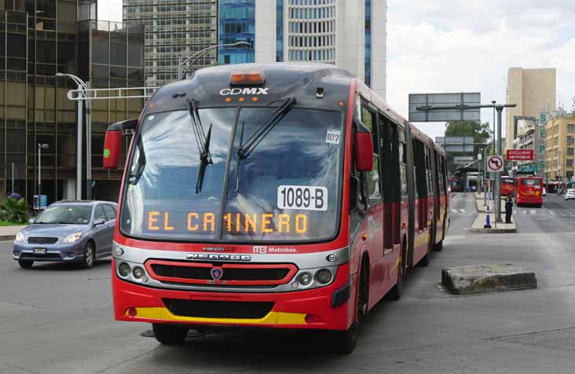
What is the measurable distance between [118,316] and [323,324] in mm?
2007

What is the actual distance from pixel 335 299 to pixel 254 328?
0.78m

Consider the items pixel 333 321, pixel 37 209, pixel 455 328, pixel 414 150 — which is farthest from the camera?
pixel 37 209

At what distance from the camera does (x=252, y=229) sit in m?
7.87

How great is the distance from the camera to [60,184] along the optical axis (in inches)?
2552

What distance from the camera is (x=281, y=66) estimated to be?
9.10 meters

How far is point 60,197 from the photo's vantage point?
65750mm

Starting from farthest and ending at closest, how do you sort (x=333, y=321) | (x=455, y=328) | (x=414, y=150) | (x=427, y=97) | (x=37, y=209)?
(x=37, y=209) → (x=427, y=97) → (x=414, y=150) → (x=455, y=328) → (x=333, y=321)

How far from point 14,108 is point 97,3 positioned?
446 inches

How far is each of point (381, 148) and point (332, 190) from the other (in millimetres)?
3090

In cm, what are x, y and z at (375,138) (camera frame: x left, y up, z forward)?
(-106, 59, 1048)

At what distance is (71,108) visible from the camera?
64250 millimetres

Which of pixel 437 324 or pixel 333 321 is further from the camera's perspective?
pixel 437 324

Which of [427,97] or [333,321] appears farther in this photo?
[427,97]

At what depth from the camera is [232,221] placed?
7.94 m

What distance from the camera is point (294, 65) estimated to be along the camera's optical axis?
923 centimetres

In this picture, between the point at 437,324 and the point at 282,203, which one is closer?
the point at 282,203

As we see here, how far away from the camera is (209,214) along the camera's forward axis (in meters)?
8.01

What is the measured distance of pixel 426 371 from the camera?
804cm

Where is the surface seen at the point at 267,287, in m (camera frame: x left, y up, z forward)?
(0.18, -0.90, 7.72)

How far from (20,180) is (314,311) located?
56.9 metres

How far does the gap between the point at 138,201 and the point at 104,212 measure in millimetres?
12554

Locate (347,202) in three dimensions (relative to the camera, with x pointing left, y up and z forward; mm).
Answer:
(-564, -144, 8094)
